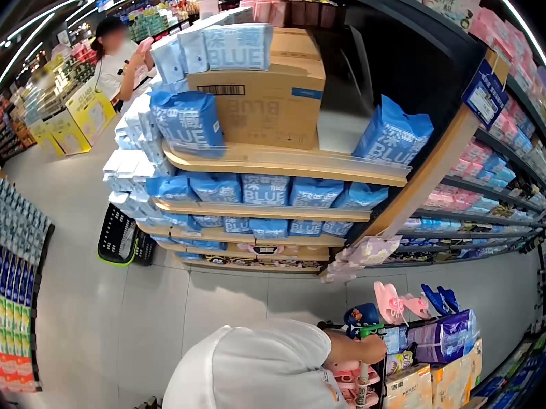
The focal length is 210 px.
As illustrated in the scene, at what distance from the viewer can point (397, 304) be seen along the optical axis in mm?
695

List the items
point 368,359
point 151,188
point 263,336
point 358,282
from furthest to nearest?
point 358,282 → point 151,188 → point 368,359 → point 263,336

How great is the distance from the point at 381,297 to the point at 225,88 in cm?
90.1

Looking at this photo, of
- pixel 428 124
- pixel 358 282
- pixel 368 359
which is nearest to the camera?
pixel 428 124

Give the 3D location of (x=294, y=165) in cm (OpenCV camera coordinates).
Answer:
(5.0, -9.3, 49.3)

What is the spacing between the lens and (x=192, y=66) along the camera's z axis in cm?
31.7

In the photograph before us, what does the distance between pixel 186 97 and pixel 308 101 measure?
23.3 centimetres

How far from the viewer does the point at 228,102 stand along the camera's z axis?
1.333 ft

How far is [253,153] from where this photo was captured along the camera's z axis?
444 mm

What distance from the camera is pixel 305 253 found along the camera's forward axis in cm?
121.0

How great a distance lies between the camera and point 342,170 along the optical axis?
48.8 cm

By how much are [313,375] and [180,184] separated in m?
0.558

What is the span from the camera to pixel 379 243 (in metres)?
0.662

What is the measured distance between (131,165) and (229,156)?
1.502 feet

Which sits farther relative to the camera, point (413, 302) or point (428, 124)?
point (413, 302)

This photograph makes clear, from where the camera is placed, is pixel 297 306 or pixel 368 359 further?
pixel 297 306

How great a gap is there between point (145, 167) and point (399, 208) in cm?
83.5

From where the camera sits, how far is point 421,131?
0.340 metres

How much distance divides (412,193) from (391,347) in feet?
2.003

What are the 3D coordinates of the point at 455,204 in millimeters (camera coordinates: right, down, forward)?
(892, -8, 733)

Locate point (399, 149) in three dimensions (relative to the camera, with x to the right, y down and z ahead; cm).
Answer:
(26.6, -11.7, 37.0)

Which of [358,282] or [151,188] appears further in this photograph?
[358,282]

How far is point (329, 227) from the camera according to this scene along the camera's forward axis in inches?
35.16
